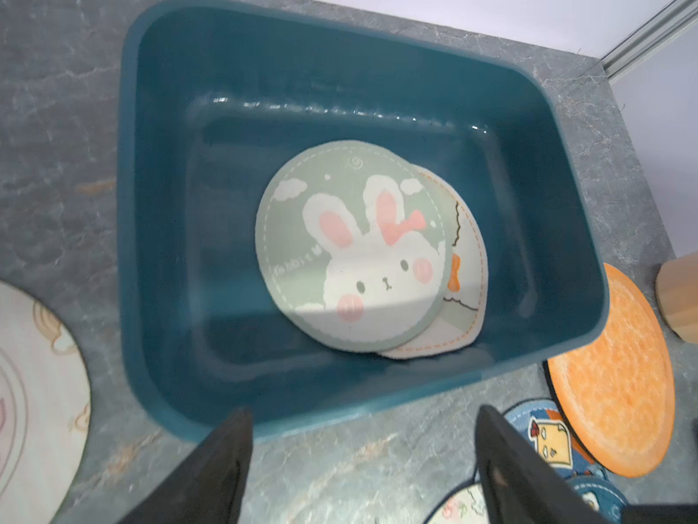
<question>Depth-wise, which is further back, pixel <244, 416> or pixel <686, 160>?</question>
<answer>Pixel <686, 160></answer>
<question>Tell me if pixel <628, 286> is farther away than pixel <566, 302>.</question>
<answer>Yes</answer>
<question>Is pixel <32, 186> nearer to the camera than pixel <613, 109>, or the other way round?</question>
<answer>Pixel <32, 186></answer>
<question>Estimate depth: pixel <229, 360>. [cm] No need to be exact.</question>
<answer>21cm</answer>
<question>what is distance between pixel <32, 186> and pixel <244, 416>
[cm] No need to be exact.</question>
<answer>22cm</answer>
